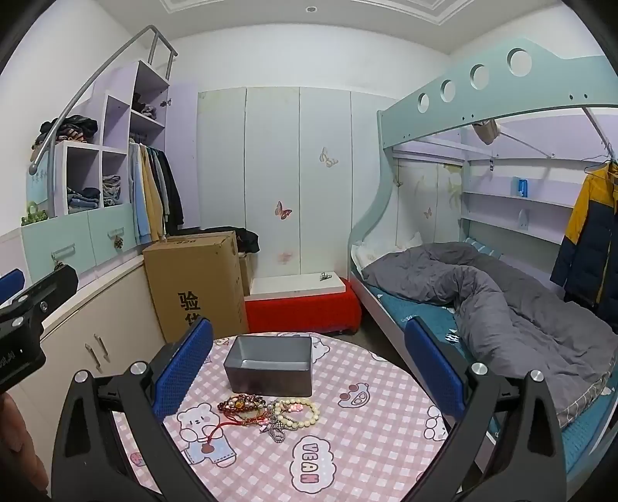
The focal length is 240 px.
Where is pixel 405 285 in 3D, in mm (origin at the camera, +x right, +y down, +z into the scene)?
(553, 189, 1268)

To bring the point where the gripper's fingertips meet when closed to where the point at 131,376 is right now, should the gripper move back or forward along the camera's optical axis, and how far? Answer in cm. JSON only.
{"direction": "back", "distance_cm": 7.4}

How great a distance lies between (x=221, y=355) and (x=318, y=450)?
29.8cm

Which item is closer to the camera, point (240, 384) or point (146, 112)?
point (240, 384)

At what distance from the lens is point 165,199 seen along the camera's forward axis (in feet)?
4.116

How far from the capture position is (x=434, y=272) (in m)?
1.249

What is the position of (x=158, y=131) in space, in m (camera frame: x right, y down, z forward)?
(-1.071, -0.864, 1.307)

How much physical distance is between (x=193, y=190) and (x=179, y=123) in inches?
20.54

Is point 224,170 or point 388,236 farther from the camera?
point 388,236

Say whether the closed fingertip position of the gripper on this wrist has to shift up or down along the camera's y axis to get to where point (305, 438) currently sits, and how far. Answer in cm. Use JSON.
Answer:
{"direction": "down", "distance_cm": 23.1}

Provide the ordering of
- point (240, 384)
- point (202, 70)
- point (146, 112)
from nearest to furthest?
point (240, 384), point (146, 112), point (202, 70)

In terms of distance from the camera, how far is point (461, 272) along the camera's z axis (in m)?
0.976

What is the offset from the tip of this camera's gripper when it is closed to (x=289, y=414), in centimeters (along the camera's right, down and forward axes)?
(-3.1, 21.9, 18.3)

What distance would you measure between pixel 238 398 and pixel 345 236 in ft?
5.154

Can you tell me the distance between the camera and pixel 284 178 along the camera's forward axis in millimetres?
1637

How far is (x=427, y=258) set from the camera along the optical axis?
4.786 feet

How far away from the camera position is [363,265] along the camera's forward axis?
1.600 m

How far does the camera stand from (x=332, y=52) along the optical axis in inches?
56.26

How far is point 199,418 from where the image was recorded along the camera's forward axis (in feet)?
0.940

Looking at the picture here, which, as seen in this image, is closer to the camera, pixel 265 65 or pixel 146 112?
pixel 146 112

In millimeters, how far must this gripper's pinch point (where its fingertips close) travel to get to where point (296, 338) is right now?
318

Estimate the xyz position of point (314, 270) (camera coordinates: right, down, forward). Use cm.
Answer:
(4.6, 14.0, 183.4)

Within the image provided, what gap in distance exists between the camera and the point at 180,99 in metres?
1.284

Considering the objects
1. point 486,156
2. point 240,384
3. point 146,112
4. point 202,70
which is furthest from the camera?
point 486,156

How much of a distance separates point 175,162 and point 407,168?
5.752 ft

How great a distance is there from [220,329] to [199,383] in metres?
0.786

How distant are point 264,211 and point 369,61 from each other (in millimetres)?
1547
